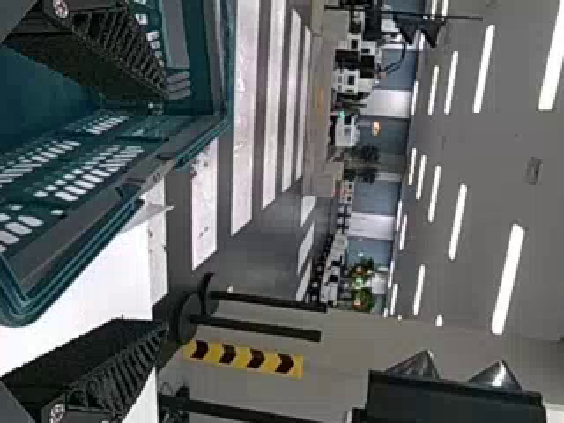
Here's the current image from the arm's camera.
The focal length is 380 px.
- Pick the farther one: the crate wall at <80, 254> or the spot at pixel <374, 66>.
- My answer is the spot at pixel <374, 66>.
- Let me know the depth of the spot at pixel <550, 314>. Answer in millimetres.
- Its depth is about 2972 millimetres.
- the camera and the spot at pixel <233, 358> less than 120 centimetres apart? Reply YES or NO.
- NO
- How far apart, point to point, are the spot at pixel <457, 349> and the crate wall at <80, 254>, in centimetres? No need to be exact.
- Roughly 290 centimetres.
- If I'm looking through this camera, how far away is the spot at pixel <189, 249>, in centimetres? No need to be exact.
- The camera is 250 centimetres from the spot at pixel <189, 249>.
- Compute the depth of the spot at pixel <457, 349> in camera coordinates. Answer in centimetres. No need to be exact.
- Approximately 260 centimetres.
